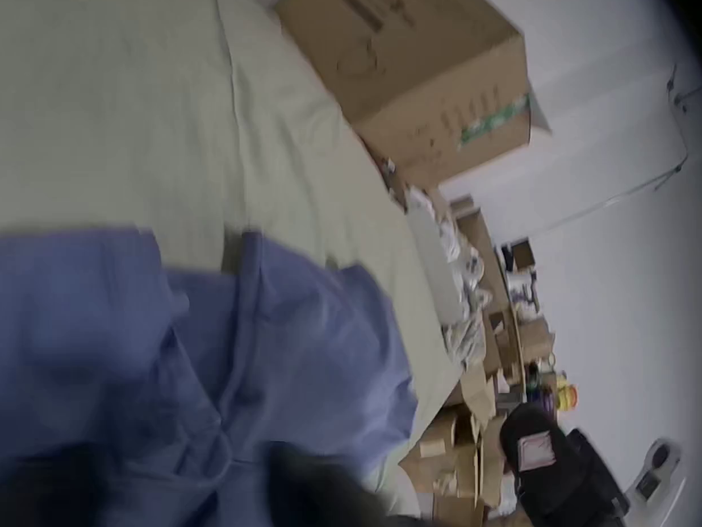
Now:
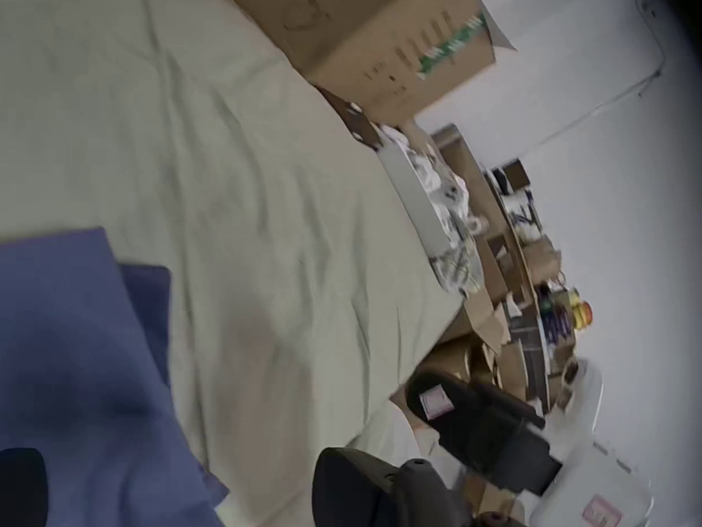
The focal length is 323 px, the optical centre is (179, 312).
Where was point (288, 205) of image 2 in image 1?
[338, 248]
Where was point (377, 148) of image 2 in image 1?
[407, 208]
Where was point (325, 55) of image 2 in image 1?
[375, 109]
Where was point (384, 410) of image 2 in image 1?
[395, 475]
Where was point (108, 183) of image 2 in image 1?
[176, 178]
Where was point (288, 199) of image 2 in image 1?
[338, 242]
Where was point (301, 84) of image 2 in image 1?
[348, 132]
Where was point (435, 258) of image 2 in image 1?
[447, 327]
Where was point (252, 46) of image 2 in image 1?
[309, 84]
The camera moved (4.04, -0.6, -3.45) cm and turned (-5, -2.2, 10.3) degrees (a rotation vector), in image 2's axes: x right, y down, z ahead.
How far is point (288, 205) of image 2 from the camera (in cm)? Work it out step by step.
Same point in image 1: (338, 248)
Lens distortion: too large to triangulate
Estimated depth ≈ 32.5 cm
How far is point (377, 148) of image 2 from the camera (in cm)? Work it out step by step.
Same point in image 1: (407, 208)
Lens distortion: too large to triangulate
Estimated depth ≈ 62.0 cm
